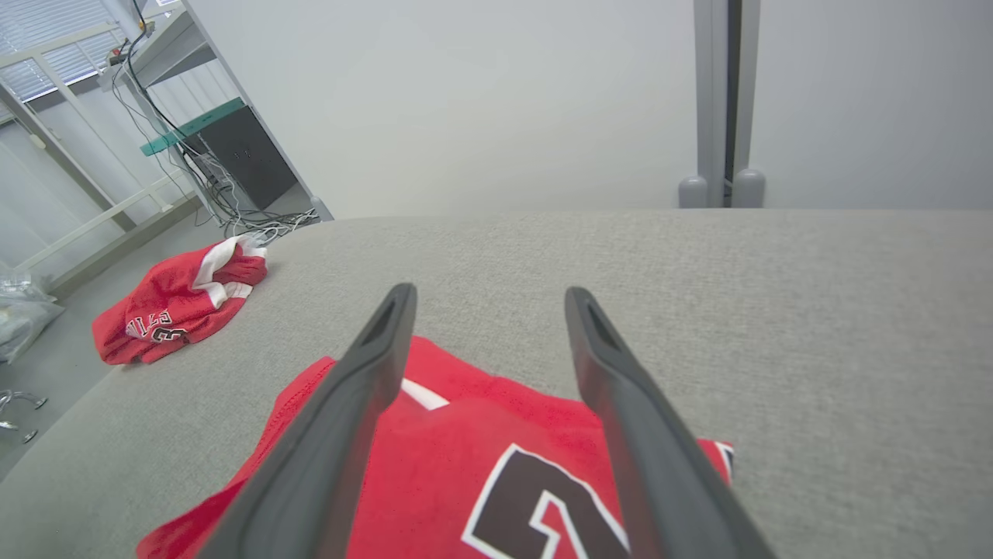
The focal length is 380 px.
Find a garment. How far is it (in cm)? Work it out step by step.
Location: (184, 301)
Endpoints: (164, 261), (200, 340)
Span in the image = sqrt((200 - 164)^2 + (340 - 261)^2) = 87 px
True span: about 9.1 cm
Distance from the camera = focal length * true span / span in the image = 380 * 9.1 / 87 = 39.7 cm
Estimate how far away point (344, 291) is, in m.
0.36
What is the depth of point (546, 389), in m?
0.20
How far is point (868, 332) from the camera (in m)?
0.17
